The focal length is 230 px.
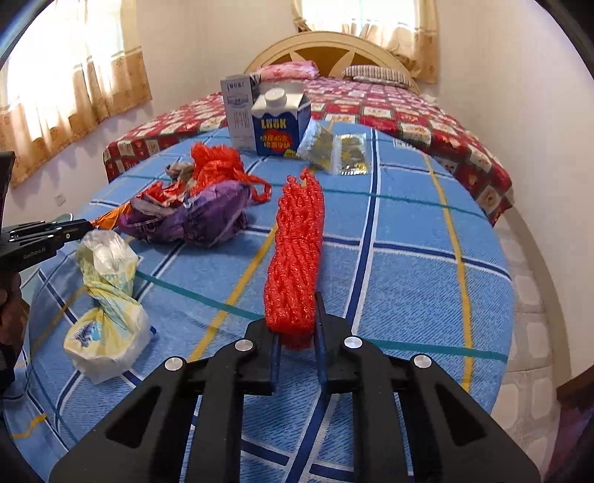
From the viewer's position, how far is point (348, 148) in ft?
0.99

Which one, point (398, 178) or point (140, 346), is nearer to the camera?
point (140, 346)

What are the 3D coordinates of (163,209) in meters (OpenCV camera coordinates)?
(-0.116, -0.030, 0.178)

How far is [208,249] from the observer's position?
187mm

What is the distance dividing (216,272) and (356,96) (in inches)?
39.48

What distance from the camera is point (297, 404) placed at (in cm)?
9.4

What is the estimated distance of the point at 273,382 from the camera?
0.211ft

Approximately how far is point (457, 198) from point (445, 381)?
0.23m

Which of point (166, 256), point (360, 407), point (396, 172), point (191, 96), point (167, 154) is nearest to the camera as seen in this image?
point (360, 407)

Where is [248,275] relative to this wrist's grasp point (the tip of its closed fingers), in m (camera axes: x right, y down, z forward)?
(-0.034, -0.013, 0.035)

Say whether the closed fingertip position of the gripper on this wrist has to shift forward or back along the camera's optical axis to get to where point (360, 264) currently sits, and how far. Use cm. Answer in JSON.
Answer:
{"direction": "forward", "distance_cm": 3.1}

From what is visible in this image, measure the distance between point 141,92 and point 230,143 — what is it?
205.6 centimetres

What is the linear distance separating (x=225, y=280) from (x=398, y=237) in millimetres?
141

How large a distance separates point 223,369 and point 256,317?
0.07 metres

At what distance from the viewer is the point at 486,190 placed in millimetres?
435

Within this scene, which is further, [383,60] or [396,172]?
[383,60]

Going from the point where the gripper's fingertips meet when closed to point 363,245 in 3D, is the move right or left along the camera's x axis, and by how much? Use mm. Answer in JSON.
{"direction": "right", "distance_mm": 53}

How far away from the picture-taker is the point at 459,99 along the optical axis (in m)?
1.53

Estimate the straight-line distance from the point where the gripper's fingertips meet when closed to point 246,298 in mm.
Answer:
38

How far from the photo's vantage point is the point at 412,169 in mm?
258

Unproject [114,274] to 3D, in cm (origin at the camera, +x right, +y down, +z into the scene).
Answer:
(-14.2, 2.5, 13.8)

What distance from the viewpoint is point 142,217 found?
17.8cm

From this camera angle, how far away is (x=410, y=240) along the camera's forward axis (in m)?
0.17

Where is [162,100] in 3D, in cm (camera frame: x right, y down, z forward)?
(-137.8, -149.0, 174.5)

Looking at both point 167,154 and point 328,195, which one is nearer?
point 328,195

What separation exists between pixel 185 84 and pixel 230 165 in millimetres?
2729

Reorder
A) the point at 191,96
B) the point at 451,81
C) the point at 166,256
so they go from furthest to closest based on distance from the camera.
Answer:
the point at 191,96 → the point at 451,81 → the point at 166,256
